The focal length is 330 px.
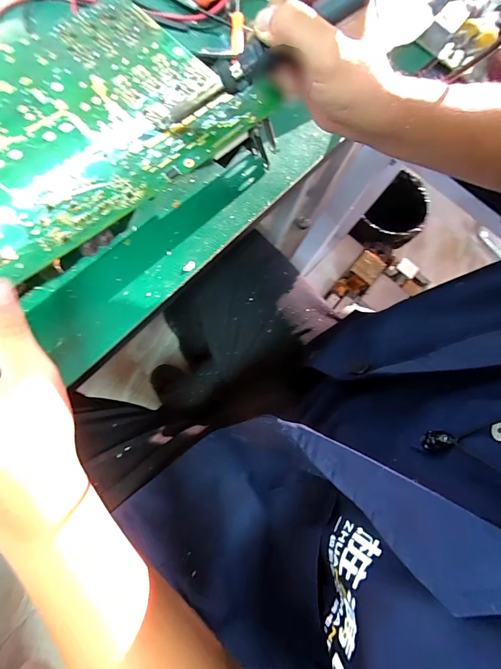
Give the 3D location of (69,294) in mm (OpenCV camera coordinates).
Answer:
(-142, -33, 249)

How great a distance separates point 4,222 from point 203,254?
142mm

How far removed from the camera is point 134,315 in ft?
0.829

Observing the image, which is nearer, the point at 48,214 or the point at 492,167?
the point at 48,214

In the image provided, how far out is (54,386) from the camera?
181 millimetres

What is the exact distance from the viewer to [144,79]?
0.249 metres

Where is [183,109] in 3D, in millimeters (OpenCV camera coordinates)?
(-50, -164, 227)

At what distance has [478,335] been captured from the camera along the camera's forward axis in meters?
0.235

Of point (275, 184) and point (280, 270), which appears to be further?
point (280, 270)

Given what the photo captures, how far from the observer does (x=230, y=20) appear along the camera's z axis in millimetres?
341

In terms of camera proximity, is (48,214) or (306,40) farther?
(48,214)

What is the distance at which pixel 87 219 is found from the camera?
0.710ft

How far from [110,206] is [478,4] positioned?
52.3 cm

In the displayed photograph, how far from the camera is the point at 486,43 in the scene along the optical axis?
0.397m

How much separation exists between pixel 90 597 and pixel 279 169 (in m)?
0.352

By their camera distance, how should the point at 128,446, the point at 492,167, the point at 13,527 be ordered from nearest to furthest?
1. the point at 13,527
2. the point at 492,167
3. the point at 128,446

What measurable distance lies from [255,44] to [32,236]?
7.54 inches

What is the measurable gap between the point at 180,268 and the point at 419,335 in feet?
0.673

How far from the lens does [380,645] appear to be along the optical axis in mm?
167

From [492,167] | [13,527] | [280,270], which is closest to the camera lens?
[13,527]

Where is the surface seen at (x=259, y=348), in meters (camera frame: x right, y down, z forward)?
(0.010, 0.017, 0.479)

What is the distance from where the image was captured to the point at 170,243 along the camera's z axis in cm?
27.5

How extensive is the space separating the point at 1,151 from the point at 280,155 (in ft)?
0.773
